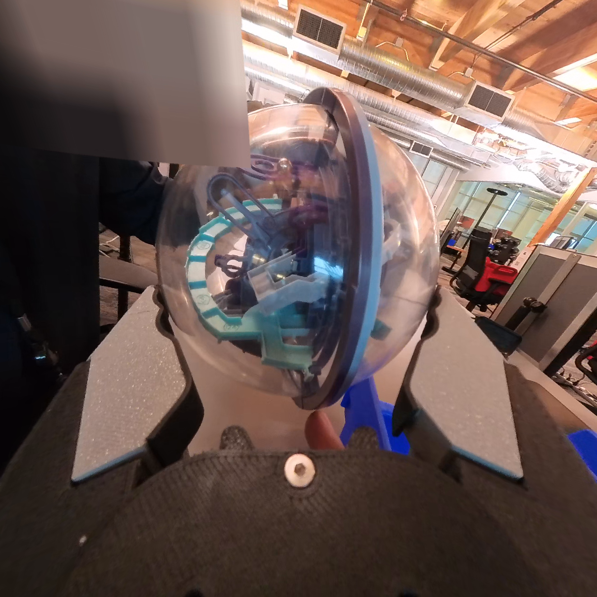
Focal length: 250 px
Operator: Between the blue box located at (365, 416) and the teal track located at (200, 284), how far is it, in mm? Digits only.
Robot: 157
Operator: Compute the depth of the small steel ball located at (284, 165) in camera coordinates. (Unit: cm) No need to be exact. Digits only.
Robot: 10
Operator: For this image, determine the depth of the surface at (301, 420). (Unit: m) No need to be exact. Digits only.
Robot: 0.26
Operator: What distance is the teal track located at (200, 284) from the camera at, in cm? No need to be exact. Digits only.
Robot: 10
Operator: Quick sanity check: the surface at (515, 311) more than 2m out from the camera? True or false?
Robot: False.
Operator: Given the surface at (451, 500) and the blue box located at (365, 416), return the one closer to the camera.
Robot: surface at (451, 500)
